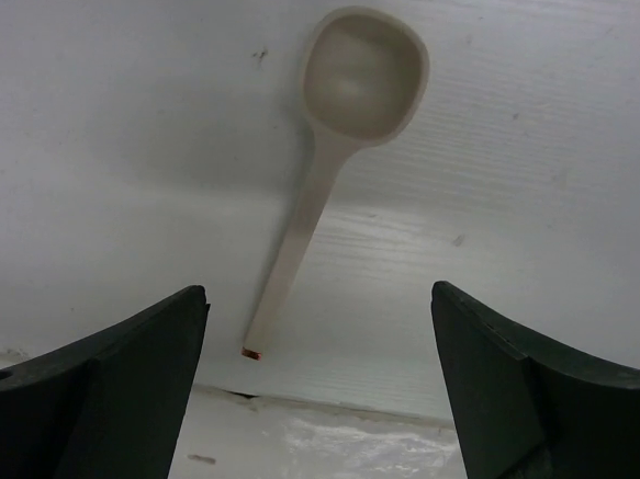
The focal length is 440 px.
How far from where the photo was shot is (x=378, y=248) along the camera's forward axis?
0.685ft

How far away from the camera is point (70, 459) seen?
74 millimetres

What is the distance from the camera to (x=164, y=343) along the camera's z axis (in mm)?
113

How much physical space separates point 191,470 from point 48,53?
9.82 inches

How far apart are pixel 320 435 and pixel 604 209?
0.642 feet

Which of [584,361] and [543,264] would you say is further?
[543,264]

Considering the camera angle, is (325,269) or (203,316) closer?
(203,316)

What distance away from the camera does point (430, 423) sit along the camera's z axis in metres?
0.250

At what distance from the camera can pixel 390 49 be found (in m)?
0.172

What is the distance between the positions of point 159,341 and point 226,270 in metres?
0.111

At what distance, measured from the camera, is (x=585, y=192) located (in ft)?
0.618

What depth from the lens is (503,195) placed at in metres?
0.193

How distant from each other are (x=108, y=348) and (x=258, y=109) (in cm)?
12.5

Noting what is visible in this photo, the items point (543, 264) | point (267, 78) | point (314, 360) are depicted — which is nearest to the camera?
point (267, 78)

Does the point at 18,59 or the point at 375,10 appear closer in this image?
the point at 375,10

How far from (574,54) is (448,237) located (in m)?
0.091

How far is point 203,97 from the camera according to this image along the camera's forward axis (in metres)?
0.186

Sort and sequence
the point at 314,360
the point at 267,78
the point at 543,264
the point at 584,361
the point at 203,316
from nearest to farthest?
the point at 584,361 < the point at 203,316 < the point at 267,78 < the point at 543,264 < the point at 314,360

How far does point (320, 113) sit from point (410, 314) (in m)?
0.110

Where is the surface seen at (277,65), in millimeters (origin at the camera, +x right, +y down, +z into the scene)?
(-18, -72, 179)

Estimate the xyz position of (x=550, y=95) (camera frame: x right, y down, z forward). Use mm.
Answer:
(95, -59, 174)

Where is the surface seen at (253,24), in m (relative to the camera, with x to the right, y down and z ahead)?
(-0.027, -0.086, 0.173)

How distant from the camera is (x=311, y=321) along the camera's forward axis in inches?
9.01
